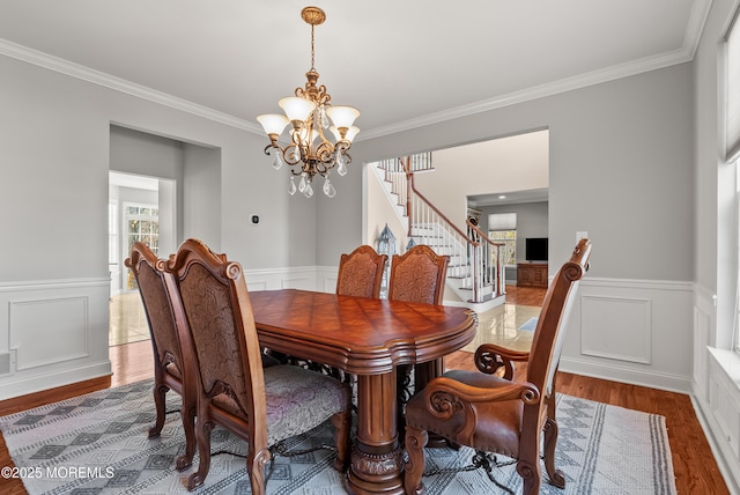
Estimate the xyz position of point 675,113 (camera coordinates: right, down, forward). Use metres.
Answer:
(2.30, -1.00, 2.74)

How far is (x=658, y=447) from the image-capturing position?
1940 mm

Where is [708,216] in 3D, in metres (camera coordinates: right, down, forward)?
(2.08, -0.19, 2.25)

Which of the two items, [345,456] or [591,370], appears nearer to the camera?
[345,456]

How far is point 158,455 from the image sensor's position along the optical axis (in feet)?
6.11

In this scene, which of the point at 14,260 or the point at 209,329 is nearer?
the point at 209,329

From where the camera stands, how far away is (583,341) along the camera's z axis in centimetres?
312

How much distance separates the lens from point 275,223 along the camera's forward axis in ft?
15.2

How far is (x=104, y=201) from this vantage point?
126 inches

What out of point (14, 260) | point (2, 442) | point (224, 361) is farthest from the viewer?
point (14, 260)

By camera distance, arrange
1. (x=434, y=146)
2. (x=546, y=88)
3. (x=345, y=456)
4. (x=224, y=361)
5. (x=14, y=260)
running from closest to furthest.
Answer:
(x=224, y=361) → (x=345, y=456) → (x=14, y=260) → (x=546, y=88) → (x=434, y=146)

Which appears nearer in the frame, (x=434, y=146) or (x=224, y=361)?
(x=224, y=361)

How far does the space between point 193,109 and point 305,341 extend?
10.8ft

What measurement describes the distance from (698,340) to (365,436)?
8.02 feet

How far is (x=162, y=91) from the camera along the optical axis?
345 cm

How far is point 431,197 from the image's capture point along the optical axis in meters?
8.09

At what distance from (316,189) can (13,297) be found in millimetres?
3309

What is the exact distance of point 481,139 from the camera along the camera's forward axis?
375 centimetres

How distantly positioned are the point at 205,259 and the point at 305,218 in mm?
3768

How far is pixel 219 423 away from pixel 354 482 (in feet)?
1.99

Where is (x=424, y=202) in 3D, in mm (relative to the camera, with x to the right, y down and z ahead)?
(1063, -861, 7070)

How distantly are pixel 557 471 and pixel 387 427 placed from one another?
0.81 meters

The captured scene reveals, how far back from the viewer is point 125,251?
27.1ft
